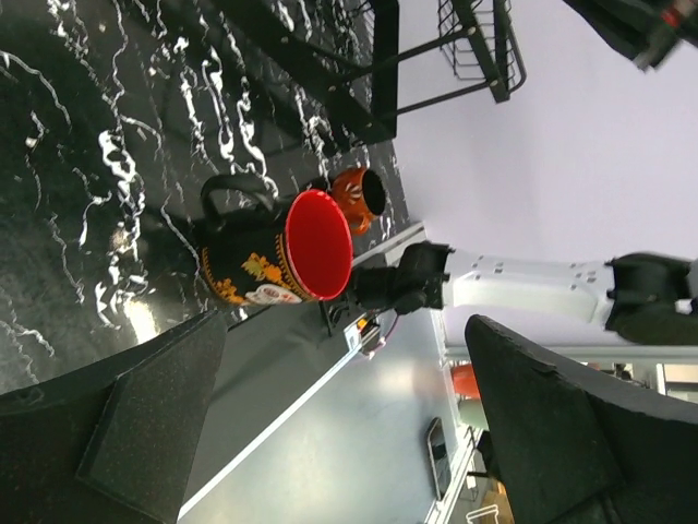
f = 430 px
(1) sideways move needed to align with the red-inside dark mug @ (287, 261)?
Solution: 5.3 centimeters to the left
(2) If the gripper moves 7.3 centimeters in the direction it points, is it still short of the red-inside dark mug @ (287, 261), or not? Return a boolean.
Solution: True
